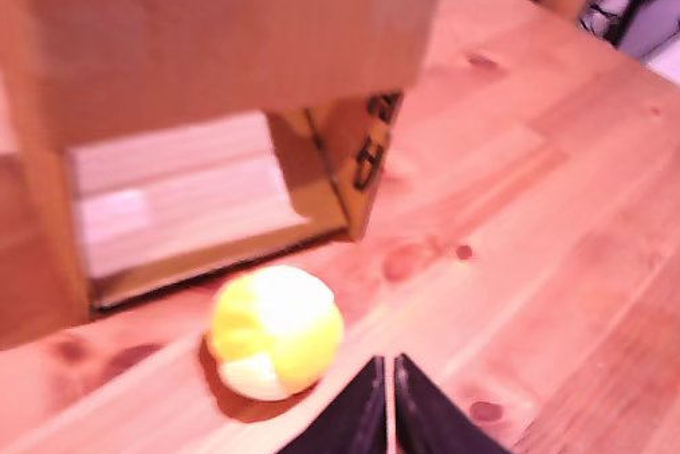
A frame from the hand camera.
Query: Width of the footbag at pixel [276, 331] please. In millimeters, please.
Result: It measures about 55 millimeters.
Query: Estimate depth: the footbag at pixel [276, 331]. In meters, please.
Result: Close to 0.245 meters.
